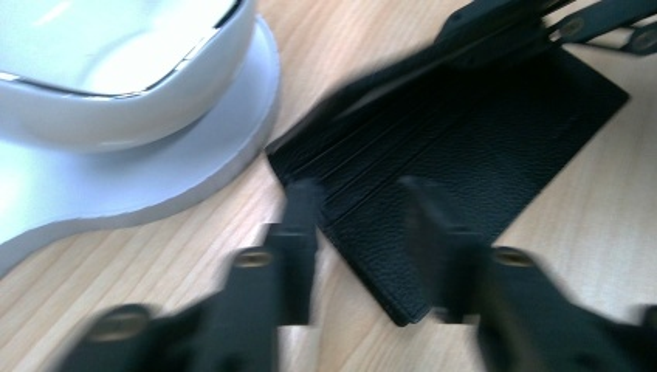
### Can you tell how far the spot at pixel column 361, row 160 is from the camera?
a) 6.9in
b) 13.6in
a)

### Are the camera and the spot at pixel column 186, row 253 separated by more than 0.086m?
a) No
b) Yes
b)

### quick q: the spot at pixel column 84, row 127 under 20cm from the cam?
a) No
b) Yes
b)

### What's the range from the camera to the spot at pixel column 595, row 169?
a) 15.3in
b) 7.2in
b)

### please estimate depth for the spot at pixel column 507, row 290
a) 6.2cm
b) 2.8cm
a)

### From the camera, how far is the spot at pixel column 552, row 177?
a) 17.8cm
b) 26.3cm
a)

